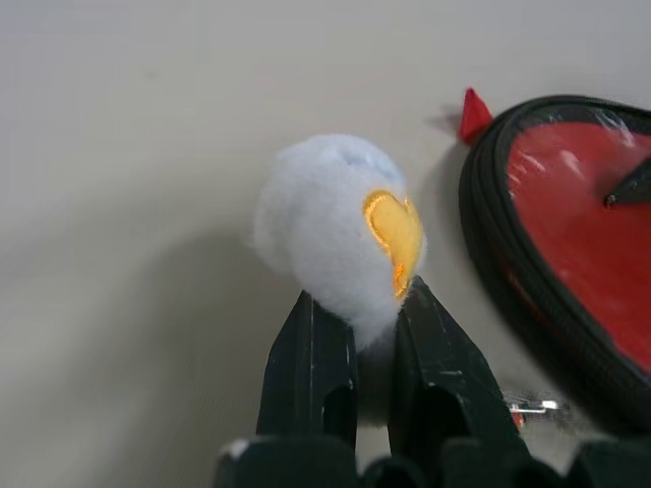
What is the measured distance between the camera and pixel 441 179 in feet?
0.522

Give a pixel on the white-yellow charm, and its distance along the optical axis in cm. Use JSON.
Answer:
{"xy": [342, 229], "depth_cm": 6.8}

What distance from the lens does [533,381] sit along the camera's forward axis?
12.0 cm

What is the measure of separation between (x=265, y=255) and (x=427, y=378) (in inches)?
1.55

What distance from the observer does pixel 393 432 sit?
0.071m

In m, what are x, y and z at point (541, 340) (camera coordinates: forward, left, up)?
(0.120, -0.067, -0.028)

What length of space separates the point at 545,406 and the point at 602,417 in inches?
0.58

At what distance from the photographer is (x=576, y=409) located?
11.7cm

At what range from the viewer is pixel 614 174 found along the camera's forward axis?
0.169 meters

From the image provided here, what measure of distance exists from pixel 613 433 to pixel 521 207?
7.6 centimetres

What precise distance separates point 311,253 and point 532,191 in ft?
0.389

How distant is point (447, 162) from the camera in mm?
165

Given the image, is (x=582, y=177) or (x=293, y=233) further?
(x=582, y=177)

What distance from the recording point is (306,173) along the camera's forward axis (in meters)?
0.076

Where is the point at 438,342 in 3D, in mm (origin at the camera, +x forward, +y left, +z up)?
(66, -19, -16)

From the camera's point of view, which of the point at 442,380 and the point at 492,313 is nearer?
the point at 442,380

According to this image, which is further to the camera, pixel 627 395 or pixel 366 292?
pixel 627 395

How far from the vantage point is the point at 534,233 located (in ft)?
0.458
